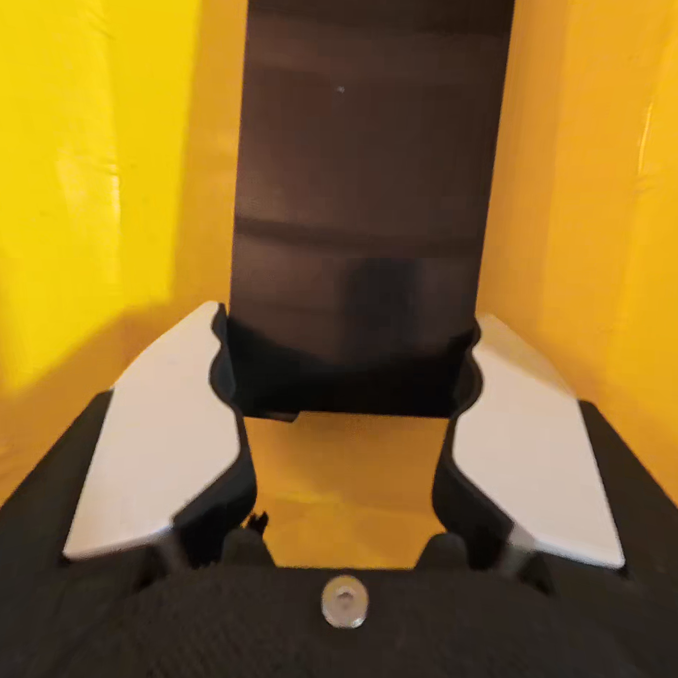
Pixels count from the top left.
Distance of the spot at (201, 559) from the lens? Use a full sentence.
The z-distance from the camera to the spot at (201, 559) is 7.1 centimeters.
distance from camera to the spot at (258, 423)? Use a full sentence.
The camera is separated from the spot at (258, 423) by 16.2 centimeters.
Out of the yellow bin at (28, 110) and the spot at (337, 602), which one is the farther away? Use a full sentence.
Between the yellow bin at (28, 110) and the spot at (337, 602), the greater distance from the camera belongs to the yellow bin at (28, 110).
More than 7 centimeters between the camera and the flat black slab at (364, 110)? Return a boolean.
True
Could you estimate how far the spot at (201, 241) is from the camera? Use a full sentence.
Looking through the camera, the spot at (201, 241) is about 15.1 centimeters away.
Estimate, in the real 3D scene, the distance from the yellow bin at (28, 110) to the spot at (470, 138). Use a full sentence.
The yellow bin at (28, 110) and the spot at (470, 138) are 12.6 centimeters apart.
